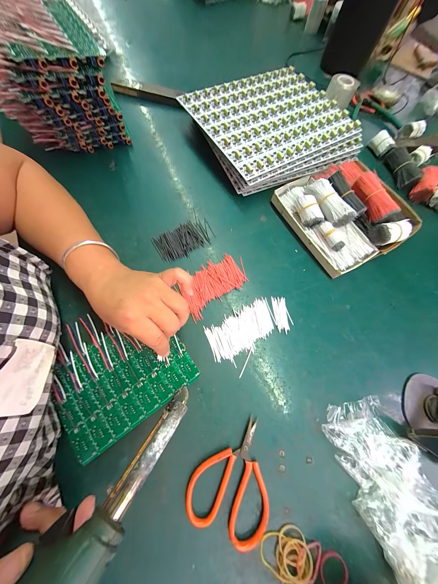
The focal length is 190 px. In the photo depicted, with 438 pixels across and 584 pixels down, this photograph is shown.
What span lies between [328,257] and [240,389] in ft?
0.802

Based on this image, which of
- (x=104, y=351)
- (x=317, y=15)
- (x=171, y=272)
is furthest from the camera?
(x=317, y=15)

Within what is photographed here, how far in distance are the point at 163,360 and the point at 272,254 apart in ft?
0.769

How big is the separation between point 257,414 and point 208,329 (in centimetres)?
12.5

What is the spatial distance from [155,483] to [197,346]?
155 mm

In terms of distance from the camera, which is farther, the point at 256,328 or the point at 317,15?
the point at 317,15

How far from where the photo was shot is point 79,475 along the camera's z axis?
21.2 centimetres

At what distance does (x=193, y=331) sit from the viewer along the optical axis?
26.9 centimetres

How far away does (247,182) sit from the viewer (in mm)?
320

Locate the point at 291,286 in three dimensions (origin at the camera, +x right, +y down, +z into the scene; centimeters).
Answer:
(11.5, -0.9, 30.1)

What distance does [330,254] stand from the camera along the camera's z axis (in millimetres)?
307

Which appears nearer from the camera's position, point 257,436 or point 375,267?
point 257,436

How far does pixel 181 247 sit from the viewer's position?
0.308 m

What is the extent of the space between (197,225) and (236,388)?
0.264m

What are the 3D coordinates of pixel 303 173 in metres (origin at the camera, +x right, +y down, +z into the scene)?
(0.164, -0.230, 0.367)

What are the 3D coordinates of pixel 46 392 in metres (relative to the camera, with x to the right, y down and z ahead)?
(-0.167, 0.097, 0.183)

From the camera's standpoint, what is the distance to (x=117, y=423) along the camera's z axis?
0.217 m

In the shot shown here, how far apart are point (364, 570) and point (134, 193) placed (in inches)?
23.07

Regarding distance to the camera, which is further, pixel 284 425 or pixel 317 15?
pixel 317 15

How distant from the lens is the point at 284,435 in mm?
238

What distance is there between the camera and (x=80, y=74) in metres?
0.264

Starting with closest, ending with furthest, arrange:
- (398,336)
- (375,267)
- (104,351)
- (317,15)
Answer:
(104,351), (398,336), (375,267), (317,15)

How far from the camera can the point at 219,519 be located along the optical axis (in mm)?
207
